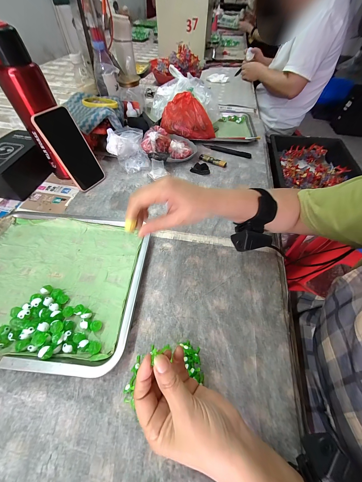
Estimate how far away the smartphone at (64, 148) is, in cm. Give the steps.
Edges: (45, 110), (96, 186)
Physical size parallel to the image plane ≈ 20.4 cm
Size in the image = √((96 − 45)² + (186 − 110)²) = 92 px
Focal length ≈ 190 px
Distance from the camera = focal length × physical size / size in the image = 190 × 20.4 / 92 = 42.1 cm
